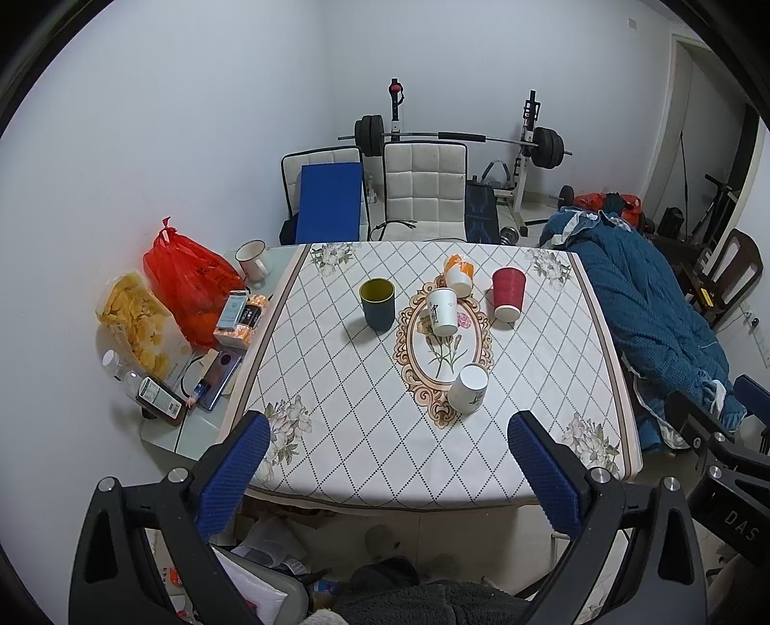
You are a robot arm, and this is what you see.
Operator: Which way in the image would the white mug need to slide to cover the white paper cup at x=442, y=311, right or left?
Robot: Right
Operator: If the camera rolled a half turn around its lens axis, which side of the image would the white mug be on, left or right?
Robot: Right
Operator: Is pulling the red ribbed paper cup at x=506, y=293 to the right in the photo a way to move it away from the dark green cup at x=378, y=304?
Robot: Yes
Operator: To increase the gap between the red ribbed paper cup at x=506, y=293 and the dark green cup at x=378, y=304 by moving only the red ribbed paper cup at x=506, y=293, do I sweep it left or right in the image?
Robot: Right
